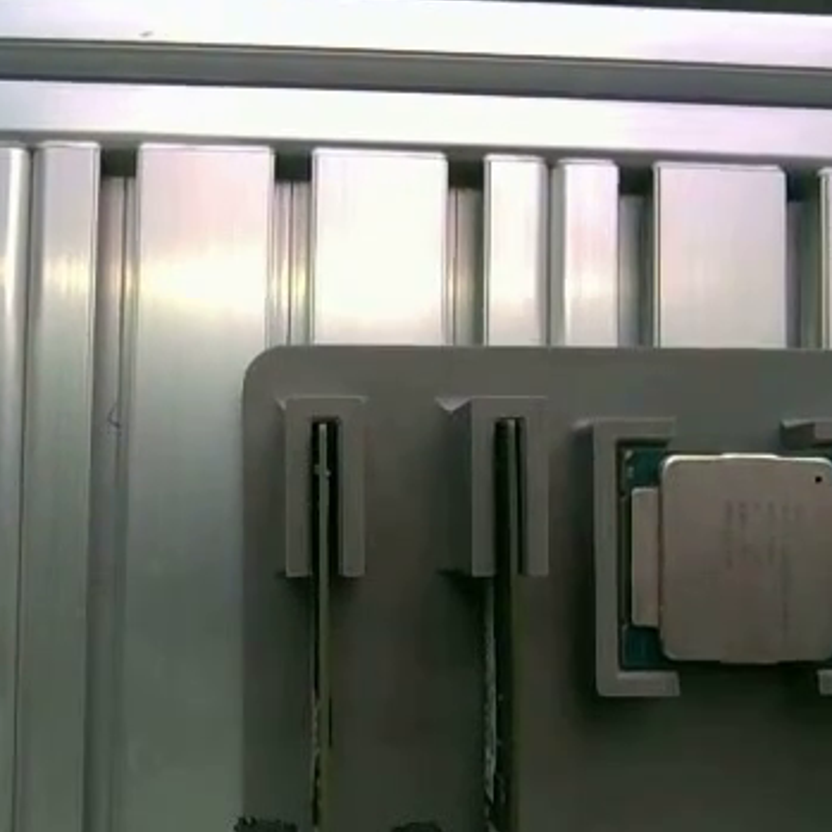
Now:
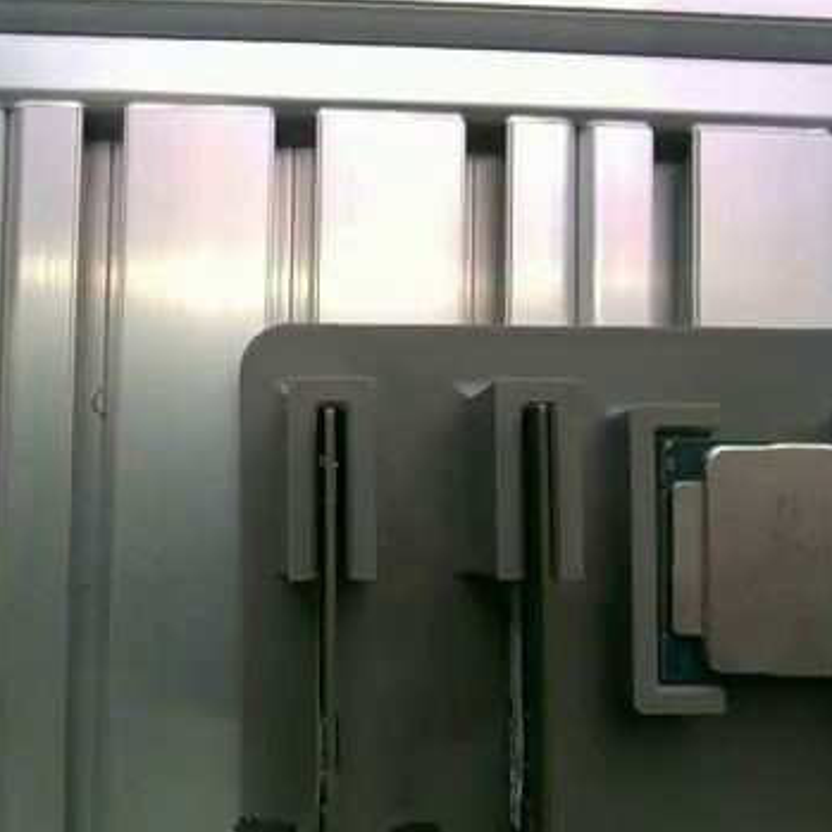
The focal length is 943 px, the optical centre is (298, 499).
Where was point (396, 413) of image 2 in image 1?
[384, 426]
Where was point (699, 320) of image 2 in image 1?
[659, 340]
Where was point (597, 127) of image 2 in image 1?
[567, 164]
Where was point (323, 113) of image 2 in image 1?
[318, 152]
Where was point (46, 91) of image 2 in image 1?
[66, 133]
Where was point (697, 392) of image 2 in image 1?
[656, 406]
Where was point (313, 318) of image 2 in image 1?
[309, 337]
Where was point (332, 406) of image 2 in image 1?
[325, 421]
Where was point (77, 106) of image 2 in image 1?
[94, 146]
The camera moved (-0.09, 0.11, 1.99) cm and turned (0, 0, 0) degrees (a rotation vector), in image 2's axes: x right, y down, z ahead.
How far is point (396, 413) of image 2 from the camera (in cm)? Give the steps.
In image 1: (384, 426)
Lens distortion: small
With the camera's turn undone = (384, 426) rotated by (0, 0, 0) degrees = (384, 426)
Parallax in y = 426 − 413 = 13 px
Pixels from centre = 426 − 499 = -73 px
Depth = (focal length × move down − pixels from centre × move ahead) ÷ parallax = (943 × 0.11 − (-73) × 1.99) ÷ 13 = (103.73 − (-145.27)) ÷ 13 = 249 ÷ 13 = 19.2 cm
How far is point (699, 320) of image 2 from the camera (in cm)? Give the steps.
In image 1: (659, 340)
Lens distortion: small
With the camera's turn undone = (659, 340) rotated by (0, 0, 0) degrees = (659, 340)
Parallax in x = 659 − 699 = -40 px
Pixels from centre = 659 − 298 = 361 px
Depth = (focal length × move right − pixels from centre × move ahead) ÷ parallax = (943 × (-0.09) − 361 × 1.99) ÷ (-40) = (-84.87 − 718.39) ÷ (-40) = -803.26 ÷ (-40) = 20.1 cm
